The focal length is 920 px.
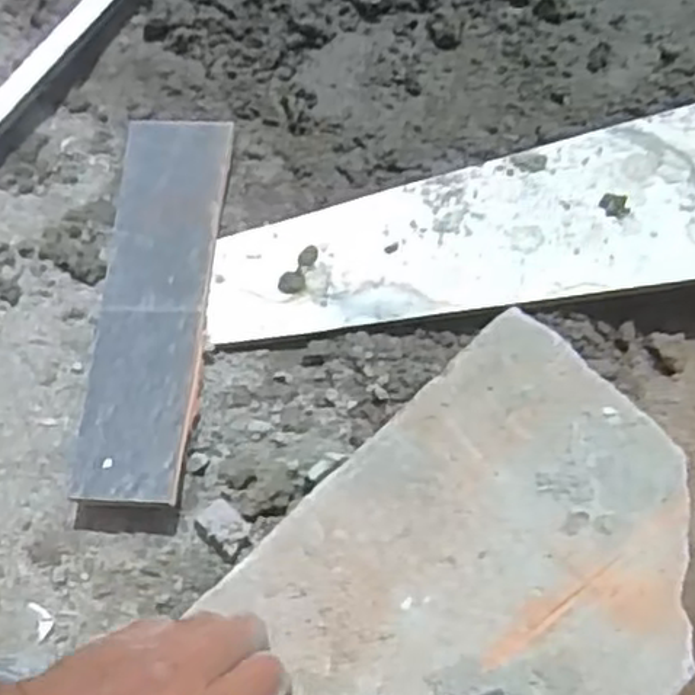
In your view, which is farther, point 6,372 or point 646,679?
point 6,372

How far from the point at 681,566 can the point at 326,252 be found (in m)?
0.292

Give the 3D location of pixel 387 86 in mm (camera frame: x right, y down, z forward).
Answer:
(30, -197, 708)

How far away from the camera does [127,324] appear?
586mm

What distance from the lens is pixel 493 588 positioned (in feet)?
1.493

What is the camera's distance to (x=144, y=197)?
2.084ft

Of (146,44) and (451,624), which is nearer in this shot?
(451,624)

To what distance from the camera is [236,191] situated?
0.664 meters

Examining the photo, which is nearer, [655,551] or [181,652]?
[181,652]

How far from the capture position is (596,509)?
0.476 meters

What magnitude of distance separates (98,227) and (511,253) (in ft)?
0.922

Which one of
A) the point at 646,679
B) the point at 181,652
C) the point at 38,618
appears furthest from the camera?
the point at 38,618

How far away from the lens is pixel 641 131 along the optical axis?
0.639 m

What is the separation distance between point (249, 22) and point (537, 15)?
228 mm

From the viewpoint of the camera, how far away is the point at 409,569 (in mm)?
460

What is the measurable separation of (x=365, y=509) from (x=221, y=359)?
16.7 cm

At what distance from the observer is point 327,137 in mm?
680

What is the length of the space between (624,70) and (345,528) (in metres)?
0.453

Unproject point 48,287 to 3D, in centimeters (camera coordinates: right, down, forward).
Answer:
(-19.9, -4.0, 61.6)

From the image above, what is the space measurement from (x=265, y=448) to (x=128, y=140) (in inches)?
10.31

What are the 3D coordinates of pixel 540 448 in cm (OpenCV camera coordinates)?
(10.3, 5.4, 49.1)

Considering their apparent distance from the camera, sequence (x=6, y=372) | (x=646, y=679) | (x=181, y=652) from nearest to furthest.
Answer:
(x=181, y=652), (x=646, y=679), (x=6, y=372)

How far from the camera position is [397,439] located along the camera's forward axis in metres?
0.490
